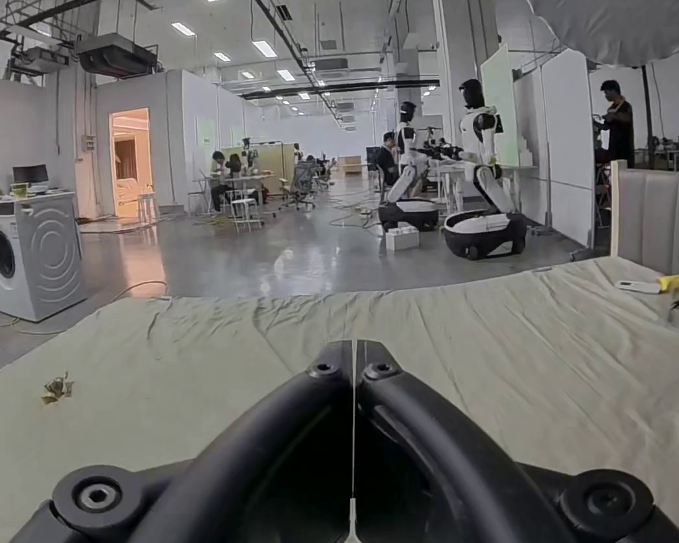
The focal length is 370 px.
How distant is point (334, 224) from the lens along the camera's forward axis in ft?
17.501

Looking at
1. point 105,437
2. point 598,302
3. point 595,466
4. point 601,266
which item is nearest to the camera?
point 595,466

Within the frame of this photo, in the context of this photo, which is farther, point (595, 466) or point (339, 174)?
point (339, 174)

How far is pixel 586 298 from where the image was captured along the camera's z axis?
38.27 inches

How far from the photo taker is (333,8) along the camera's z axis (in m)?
7.066

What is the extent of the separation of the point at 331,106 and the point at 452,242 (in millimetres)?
5335

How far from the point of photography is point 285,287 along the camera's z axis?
3.018 meters

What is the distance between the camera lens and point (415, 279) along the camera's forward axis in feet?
9.418

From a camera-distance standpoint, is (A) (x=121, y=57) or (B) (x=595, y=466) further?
(A) (x=121, y=57)

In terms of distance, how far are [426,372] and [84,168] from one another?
832.4cm

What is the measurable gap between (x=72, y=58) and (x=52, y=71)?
0.585 m

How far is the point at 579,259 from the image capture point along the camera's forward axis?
8.641 ft

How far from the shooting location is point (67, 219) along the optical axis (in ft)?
7.481

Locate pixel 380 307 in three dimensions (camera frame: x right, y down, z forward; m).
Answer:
(0.128, 0.116, 1.165)

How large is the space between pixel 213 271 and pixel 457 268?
229.6 cm

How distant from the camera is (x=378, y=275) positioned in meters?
3.086

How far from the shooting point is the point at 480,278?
2676 millimetres

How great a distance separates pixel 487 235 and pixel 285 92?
5993 mm

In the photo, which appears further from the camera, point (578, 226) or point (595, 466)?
point (578, 226)

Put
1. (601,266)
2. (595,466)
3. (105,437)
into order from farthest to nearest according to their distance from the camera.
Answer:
1. (601,266)
2. (105,437)
3. (595,466)

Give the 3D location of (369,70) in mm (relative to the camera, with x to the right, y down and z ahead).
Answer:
(669, -4560, 7557)

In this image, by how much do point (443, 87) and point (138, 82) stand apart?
6307mm

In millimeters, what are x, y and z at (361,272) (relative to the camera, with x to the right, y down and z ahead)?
(192, 14, 3211)
